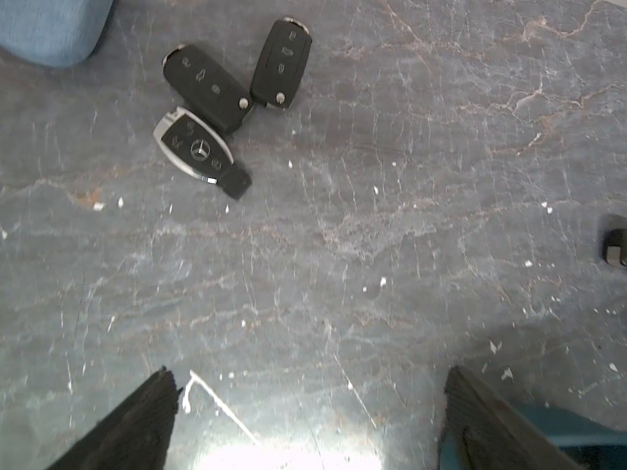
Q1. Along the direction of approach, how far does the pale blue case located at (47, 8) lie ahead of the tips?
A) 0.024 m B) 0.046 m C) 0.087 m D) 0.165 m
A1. D) 0.165 m

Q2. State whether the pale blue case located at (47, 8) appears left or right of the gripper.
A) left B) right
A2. A) left

